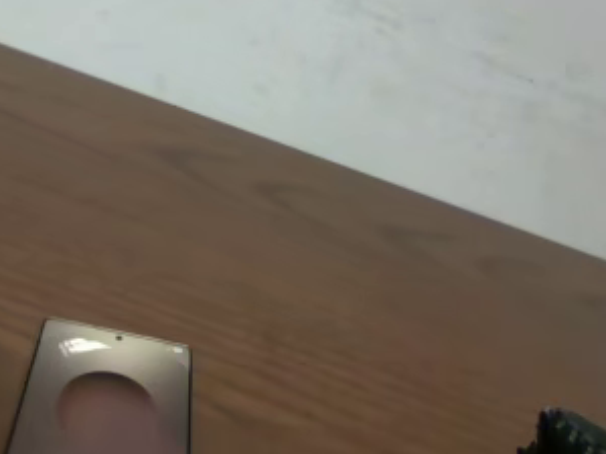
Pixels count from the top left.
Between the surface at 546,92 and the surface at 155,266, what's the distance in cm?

40.3 centimeters

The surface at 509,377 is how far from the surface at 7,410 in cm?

About 32.3 centimeters, straight-line.

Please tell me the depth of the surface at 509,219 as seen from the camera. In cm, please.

That's 68.4 centimeters.

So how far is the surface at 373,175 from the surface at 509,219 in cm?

My estimate is 15.0 centimeters.

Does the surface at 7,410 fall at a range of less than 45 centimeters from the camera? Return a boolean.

True

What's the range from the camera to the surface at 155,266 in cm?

The depth is 40.2 centimeters.

